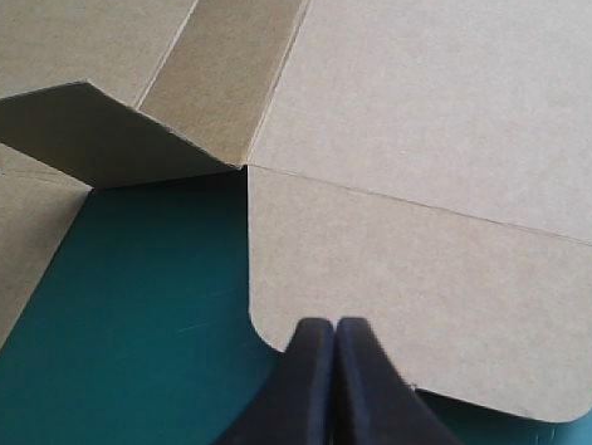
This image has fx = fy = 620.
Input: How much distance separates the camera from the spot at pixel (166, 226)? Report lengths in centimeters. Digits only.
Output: 31.9
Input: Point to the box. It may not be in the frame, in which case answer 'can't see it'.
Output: (454, 77)
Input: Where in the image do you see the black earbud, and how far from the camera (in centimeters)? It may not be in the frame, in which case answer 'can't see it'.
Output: can't see it
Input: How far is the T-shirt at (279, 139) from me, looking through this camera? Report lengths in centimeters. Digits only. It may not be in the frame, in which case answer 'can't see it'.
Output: can't see it
